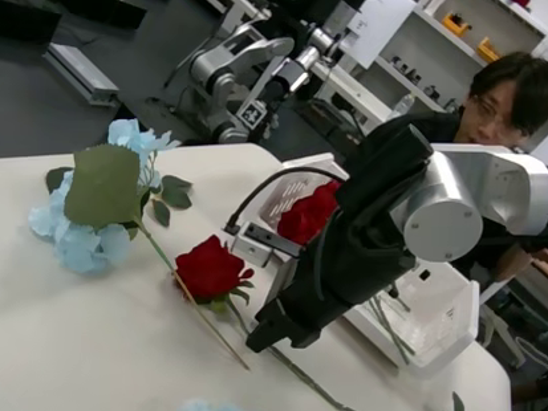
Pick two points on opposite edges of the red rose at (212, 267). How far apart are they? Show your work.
Physical size ≈ 6.4 cm
Endpoints: (198, 245), (228, 292)
Apparent size = sqrt((228 - 198)^2 + (292 - 245)^2) = 56 px
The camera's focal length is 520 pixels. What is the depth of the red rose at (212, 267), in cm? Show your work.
Distance = focal length * physical size / apparent size = 520 * 6.4 / 56 = 59.4 cm
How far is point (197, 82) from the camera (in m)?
2.206
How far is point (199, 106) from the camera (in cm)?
247.2
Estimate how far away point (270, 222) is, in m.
0.836
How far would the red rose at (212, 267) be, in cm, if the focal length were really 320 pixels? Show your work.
Distance = focal length * physical size / apparent size = 320 * 6.4 / 56 = 36.6 cm
